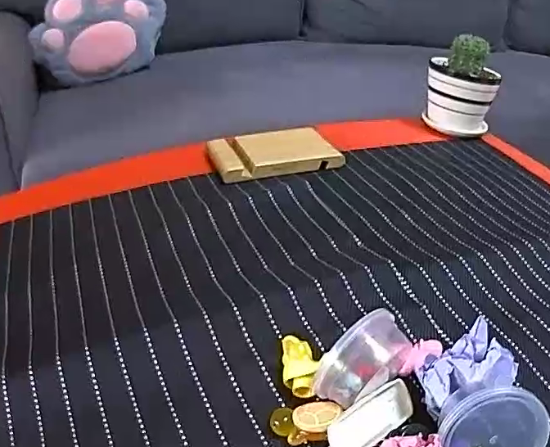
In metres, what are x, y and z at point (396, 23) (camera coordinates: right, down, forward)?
(0.296, -0.544, 1.241)

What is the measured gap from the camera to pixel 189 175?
0.507m

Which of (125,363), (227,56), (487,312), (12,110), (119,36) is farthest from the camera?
(227,56)

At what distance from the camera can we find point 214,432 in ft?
0.838

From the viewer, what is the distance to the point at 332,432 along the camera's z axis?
21.6 centimetres

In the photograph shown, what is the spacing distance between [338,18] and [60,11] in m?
0.672

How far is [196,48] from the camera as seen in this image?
3.767 ft

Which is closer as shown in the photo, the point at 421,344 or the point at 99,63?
the point at 421,344

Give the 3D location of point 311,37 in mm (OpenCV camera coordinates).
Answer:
(79, -492, 1259)

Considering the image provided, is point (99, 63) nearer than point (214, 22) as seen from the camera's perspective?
Yes

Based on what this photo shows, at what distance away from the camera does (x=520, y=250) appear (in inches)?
15.89

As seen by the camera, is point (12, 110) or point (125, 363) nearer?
point (125, 363)

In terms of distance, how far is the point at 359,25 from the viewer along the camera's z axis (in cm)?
122.8

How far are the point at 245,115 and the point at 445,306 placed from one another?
1.650 ft

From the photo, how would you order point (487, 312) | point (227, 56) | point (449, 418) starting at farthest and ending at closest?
1. point (227, 56)
2. point (487, 312)
3. point (449, 418)

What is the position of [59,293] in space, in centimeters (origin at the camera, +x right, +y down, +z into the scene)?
(-16.3, 4.5, 35.4)

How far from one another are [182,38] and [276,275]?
0.917 metres

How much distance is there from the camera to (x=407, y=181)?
50.7 cm

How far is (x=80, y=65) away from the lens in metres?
0.920

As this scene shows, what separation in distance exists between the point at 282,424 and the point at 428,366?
0.085 m

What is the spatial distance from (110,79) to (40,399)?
82.4cm

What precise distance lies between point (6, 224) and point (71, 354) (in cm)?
21.4

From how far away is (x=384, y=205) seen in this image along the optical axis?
0.462 meters
